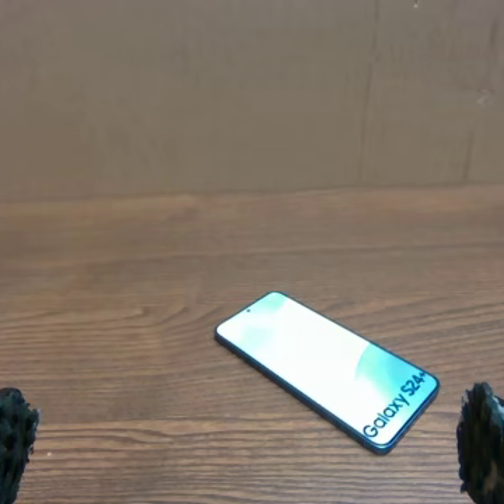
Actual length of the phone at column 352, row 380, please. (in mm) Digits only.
153
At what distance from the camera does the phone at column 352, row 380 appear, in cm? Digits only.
31.0
